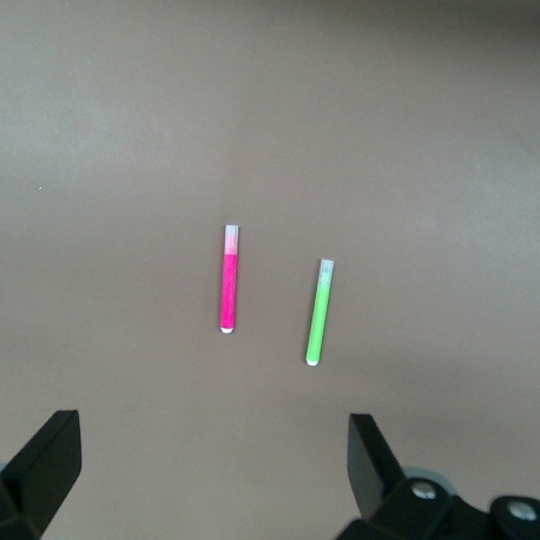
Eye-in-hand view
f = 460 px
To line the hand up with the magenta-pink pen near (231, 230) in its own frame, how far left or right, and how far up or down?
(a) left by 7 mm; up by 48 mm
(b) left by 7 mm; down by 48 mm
(a)
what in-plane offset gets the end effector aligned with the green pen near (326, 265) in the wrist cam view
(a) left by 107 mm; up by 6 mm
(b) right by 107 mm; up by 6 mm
(b)
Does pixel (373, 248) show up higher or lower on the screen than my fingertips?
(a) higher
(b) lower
(a)
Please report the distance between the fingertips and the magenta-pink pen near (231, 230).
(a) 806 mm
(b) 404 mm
(b)
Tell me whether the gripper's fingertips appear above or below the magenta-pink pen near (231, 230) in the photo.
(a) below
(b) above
(a)
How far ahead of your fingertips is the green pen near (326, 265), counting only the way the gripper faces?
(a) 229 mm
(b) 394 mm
(b)
